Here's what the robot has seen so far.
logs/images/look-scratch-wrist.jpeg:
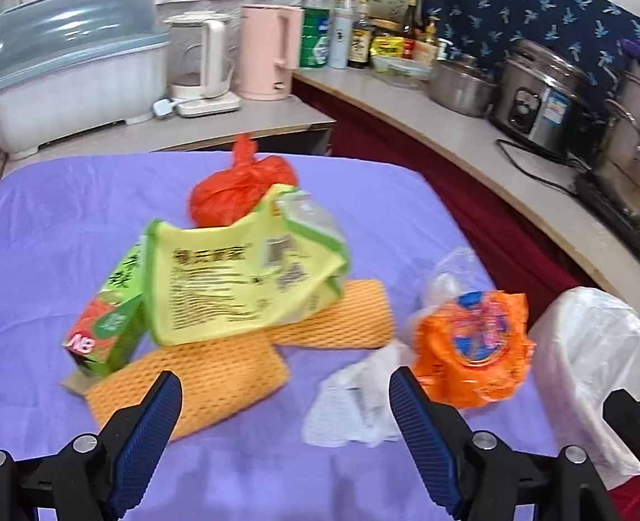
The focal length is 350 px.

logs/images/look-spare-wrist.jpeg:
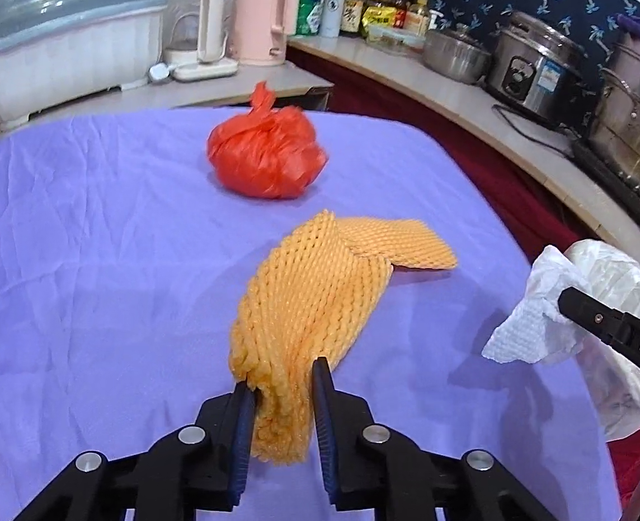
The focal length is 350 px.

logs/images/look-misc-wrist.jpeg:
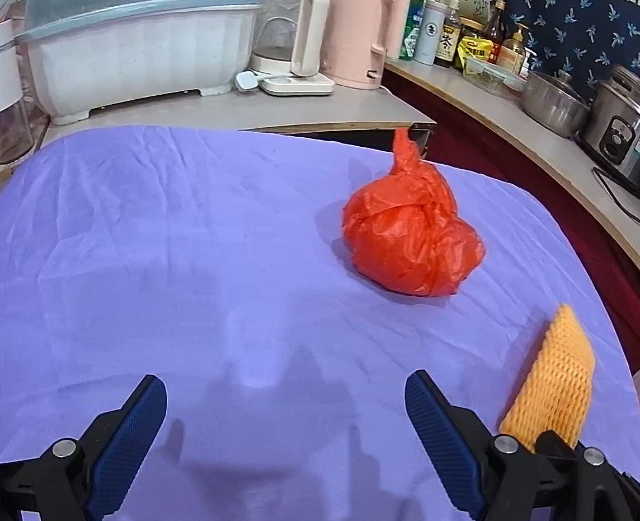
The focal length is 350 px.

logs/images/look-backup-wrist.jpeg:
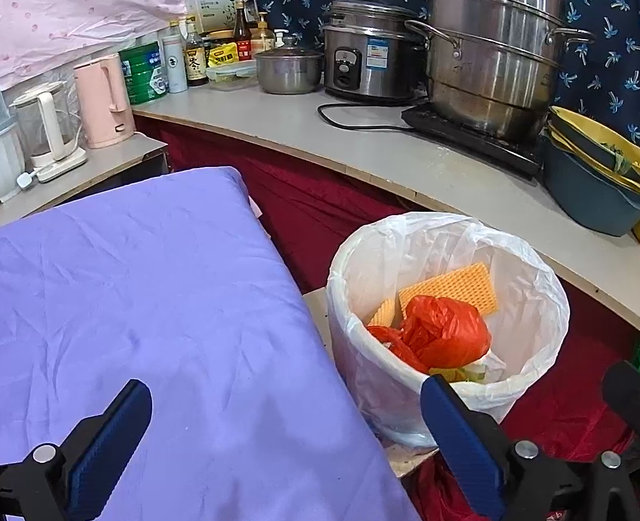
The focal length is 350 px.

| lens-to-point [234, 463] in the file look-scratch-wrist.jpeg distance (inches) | 7.4 |
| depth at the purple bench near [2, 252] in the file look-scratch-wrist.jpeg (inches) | 10.3 |
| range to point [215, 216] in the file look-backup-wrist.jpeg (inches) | 17.5 |
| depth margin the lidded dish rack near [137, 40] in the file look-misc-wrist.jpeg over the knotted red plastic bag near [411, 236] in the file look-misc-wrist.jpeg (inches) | 6.1 |
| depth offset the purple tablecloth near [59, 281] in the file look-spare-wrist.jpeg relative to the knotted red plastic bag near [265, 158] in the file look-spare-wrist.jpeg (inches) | -3.1 |
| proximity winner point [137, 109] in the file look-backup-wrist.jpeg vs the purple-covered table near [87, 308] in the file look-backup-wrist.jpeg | purple-covered table near [87, 308] in the file look-backup-wrist.jpeg |
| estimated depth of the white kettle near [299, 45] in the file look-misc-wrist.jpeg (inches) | 20.7 |
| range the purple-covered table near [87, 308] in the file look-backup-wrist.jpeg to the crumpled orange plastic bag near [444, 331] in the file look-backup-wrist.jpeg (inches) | 14.2 |
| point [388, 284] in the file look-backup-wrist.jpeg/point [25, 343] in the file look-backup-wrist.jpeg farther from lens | point [388, 284] in the file look-backup-wrist.jpeg |
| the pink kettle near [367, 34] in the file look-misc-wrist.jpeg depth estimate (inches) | 23.5 |
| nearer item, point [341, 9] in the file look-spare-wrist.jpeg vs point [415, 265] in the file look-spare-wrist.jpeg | point [415, 265] in the file look-spare-wrist.jpeg |
